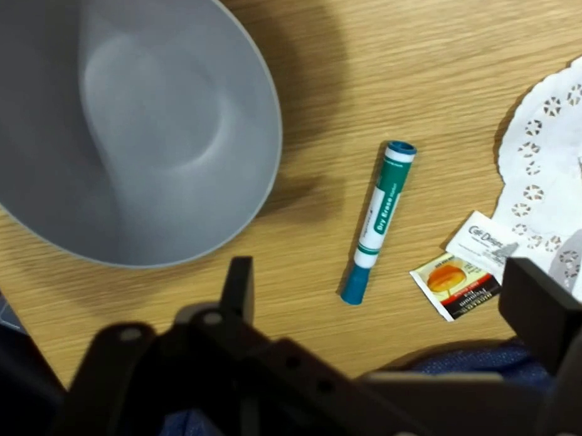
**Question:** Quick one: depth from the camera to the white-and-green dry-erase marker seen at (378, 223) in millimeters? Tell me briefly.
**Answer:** Around 328mm.

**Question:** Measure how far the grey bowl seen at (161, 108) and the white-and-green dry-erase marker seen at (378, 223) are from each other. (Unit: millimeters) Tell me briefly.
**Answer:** Around 167mm.

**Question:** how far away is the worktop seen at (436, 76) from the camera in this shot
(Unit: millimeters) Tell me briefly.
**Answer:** 297mm or so.

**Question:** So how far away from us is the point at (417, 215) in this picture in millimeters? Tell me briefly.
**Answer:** Depth: 347mm.

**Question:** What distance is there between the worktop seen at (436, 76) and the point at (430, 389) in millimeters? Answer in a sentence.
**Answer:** I get 249mm.

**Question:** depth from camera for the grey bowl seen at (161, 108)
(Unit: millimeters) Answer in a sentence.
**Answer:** The grey bowl seen at (161, 108) sits about 295mm away.

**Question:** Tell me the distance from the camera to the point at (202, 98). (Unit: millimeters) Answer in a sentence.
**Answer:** It's roughly 292mm from the lens.

